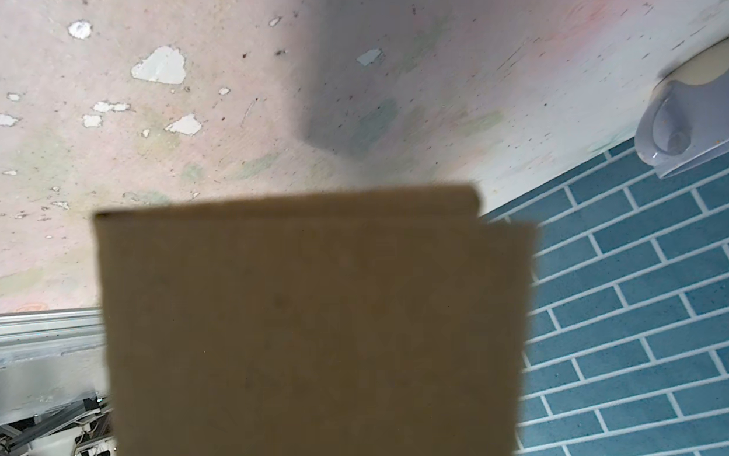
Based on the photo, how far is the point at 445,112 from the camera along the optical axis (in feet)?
1.02

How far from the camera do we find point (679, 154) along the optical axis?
430mm

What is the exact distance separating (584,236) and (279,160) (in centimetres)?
61.6

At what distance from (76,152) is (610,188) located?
74.9cm

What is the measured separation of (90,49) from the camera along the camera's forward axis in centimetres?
13.3

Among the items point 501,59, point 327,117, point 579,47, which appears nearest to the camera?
point 327,117

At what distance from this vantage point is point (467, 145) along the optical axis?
39.2cm

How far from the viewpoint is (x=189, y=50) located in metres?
0.16

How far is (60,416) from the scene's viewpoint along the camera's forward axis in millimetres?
711

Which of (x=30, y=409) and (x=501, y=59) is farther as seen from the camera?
(x=30, y=409)

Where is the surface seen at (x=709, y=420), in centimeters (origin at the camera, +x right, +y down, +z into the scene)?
(48.8, 26.4, 63.8)

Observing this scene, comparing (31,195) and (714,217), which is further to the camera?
(714,217)

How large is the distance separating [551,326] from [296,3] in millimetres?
694

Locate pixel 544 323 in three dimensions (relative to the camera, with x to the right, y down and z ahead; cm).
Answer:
(29.9, 15.9, 72.6)

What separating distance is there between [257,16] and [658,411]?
2.530 feet

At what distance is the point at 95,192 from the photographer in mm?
194

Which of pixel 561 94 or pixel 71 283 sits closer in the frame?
pixel 71 283

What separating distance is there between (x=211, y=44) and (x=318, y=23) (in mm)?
46

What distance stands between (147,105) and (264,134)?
0.07 metres

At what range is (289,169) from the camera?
10.79 inches

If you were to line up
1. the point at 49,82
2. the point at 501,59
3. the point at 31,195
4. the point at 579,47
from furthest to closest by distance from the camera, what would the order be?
the point at 579,47, the point at 501,59, the point at 31,195, the point at 49,82

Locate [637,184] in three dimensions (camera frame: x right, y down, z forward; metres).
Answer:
(0.400, -0.050, 0.710)

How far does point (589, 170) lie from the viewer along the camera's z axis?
2.407ft
